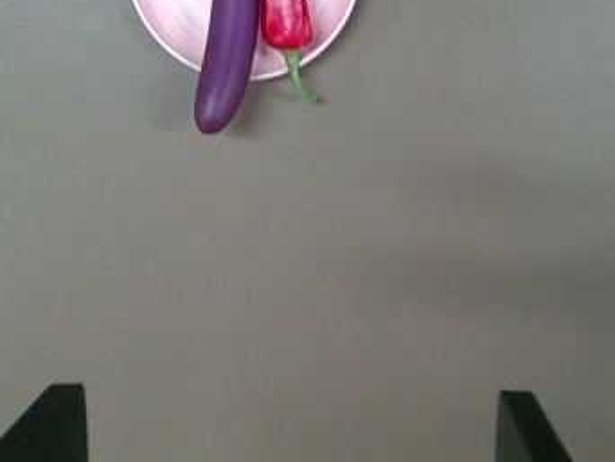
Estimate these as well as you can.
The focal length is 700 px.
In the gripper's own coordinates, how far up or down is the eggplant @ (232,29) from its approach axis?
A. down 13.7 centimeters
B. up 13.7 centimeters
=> B
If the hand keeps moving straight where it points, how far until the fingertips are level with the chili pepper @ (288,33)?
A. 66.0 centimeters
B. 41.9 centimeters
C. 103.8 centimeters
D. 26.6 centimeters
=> B
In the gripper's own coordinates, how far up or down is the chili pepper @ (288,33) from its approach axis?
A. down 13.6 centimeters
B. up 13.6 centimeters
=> B
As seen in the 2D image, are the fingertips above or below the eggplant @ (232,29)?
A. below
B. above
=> A
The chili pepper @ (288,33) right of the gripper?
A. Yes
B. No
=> B
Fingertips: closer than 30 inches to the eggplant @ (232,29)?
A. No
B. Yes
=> B
